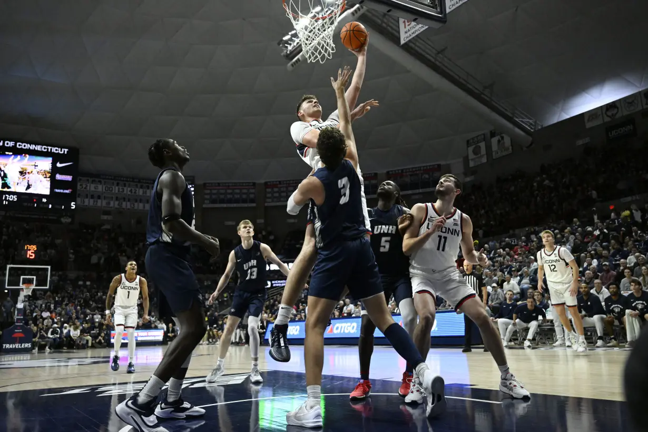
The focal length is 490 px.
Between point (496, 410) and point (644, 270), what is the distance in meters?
9.52

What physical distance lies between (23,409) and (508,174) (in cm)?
2718

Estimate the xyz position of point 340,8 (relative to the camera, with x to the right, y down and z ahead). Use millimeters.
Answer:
(333, -4297, 10180)

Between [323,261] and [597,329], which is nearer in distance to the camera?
[323,261]

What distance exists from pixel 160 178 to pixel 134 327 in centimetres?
672

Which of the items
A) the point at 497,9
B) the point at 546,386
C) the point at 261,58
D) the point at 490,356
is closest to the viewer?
the point at 546,386

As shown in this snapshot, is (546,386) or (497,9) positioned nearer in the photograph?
(546,386)

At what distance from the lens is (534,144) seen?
2652cm

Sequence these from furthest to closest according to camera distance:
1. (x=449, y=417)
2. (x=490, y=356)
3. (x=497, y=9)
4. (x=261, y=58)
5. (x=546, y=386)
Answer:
(x=261, y=58) > (x=497, y=9) > (x=490, y=356) > (x=546, y=386) > (x=449, y=417)

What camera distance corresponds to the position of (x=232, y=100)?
94.8ft

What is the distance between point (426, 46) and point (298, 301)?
14.6 m

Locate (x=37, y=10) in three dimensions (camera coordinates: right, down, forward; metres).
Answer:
(-12.70, -9.11, 21.75)

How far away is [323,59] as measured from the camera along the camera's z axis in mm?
26672

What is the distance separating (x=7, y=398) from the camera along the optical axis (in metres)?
5.84

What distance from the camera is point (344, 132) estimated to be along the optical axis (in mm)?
4465

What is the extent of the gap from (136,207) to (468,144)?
22333mm

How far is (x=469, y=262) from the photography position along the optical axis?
557cm

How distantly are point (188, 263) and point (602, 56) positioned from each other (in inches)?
950

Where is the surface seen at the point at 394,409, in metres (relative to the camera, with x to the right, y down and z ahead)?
(0.63, 1.73, 4.39)

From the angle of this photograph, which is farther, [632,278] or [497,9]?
[497,9]

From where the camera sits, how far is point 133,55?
25031 millimetres

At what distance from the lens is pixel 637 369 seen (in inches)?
35.1

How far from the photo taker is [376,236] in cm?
555
